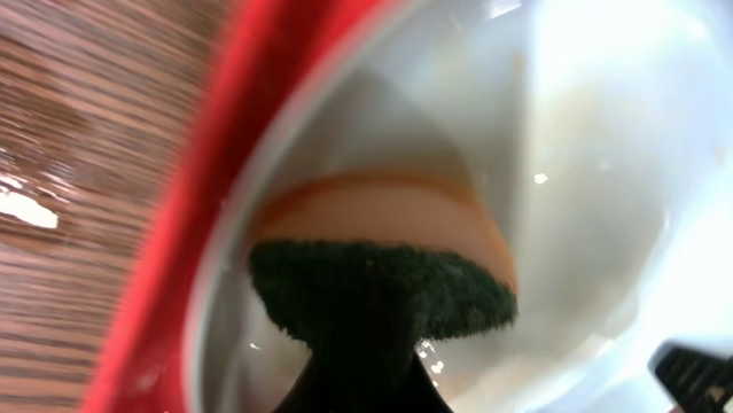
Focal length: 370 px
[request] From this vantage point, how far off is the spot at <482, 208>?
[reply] The spot at <482, 208> appears at a camera distance of 9.5 centimeters.
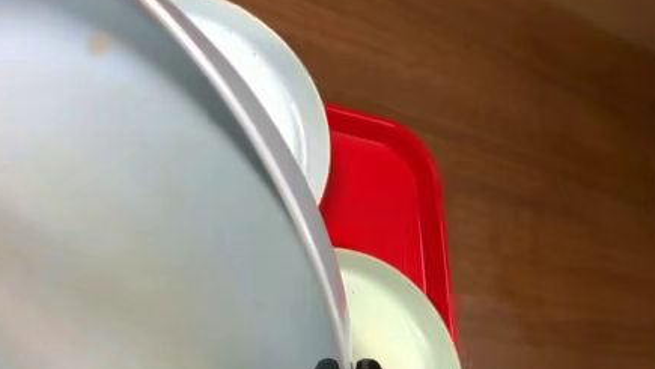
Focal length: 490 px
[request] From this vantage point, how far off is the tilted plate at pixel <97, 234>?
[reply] The tilted plate at pixel <97, 234> appears at a camera distance of 12.8 centimeters.
